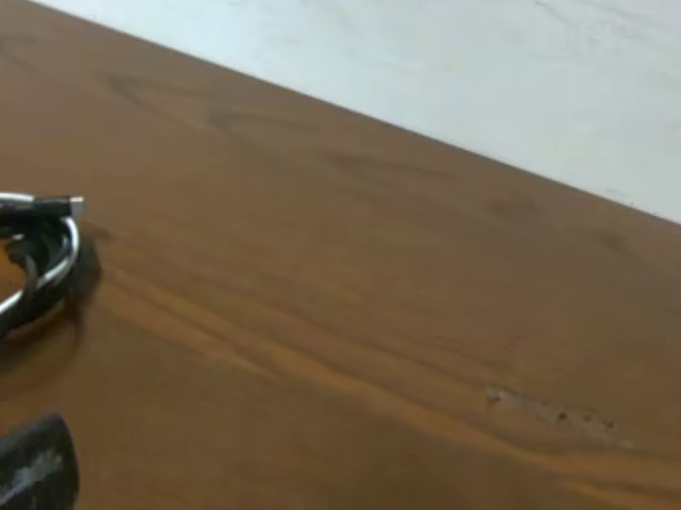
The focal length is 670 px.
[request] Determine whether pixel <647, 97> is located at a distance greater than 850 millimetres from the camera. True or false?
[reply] False.
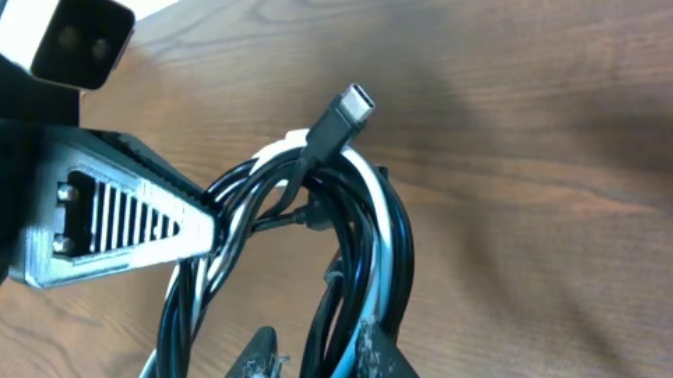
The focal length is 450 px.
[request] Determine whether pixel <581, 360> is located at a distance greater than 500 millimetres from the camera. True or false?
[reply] False.
